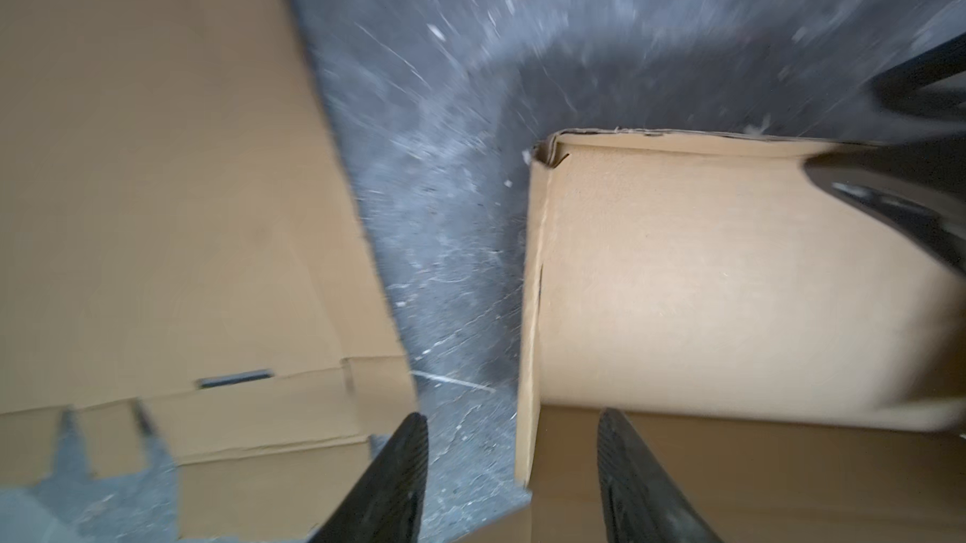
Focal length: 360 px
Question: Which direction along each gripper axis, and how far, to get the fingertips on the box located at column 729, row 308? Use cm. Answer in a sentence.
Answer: The gripper should go 12.3 cm right, 3.9 cm down and 9.8 cm forward.

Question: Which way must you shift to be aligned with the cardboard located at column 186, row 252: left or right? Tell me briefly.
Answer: Left for the cardboard located at column 186, row 252.

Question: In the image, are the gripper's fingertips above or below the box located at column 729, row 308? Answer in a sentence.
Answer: In the image, the gripper's fingertips are below the box located at column 729, row 308.

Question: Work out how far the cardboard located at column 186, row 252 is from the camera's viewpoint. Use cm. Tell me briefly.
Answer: 21.1 cm, roughly.

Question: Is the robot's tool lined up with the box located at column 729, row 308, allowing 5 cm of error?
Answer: No

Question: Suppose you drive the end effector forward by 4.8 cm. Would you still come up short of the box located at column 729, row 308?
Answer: Yes

